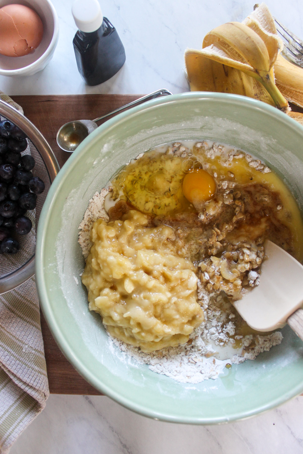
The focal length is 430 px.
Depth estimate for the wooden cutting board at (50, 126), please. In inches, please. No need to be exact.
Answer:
18 inches
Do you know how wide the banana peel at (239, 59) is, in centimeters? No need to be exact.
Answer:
9 centimeters
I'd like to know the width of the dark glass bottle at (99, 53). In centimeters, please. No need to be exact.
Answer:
5 centimeters
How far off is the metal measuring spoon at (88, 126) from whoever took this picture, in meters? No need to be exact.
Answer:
0.45 meters
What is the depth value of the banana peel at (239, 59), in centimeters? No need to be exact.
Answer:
41 centimeters
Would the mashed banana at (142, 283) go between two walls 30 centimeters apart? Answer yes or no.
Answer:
yes
